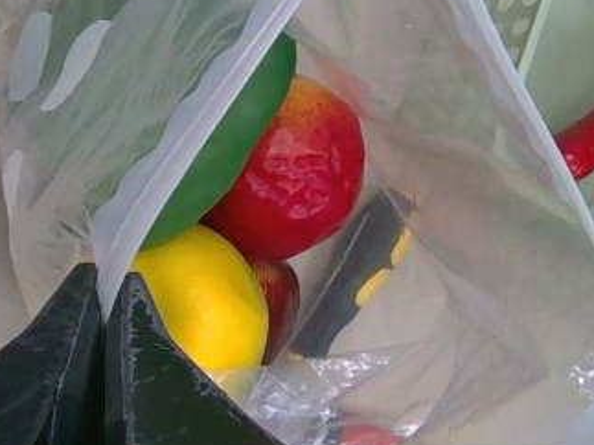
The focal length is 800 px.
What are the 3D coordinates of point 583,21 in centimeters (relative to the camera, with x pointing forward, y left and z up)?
(50.1, -16.8, 12.1)

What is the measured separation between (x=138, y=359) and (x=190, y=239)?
176 millimetres

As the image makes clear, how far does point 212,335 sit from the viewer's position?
26.5 centimetres

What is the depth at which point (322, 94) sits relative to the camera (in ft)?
0.963

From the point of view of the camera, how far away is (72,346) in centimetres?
10.0

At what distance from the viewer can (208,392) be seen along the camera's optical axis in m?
0.089

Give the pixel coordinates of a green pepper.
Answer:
[225, 148]

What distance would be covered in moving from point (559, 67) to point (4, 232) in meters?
0.338

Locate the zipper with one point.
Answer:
(263, 26)

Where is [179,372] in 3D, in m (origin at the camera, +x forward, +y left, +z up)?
(0.094, 0.014, -0.018)

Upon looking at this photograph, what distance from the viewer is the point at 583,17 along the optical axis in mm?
500

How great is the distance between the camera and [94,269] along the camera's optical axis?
0.133 metres

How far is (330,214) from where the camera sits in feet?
0.986

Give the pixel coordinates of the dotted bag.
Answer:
[501,258]

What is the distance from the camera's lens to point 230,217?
0.293 m
